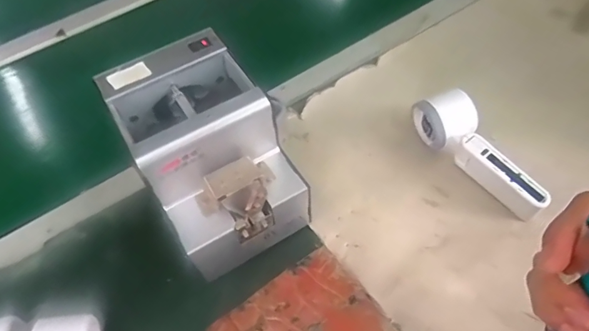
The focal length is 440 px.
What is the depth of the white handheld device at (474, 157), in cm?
46.8
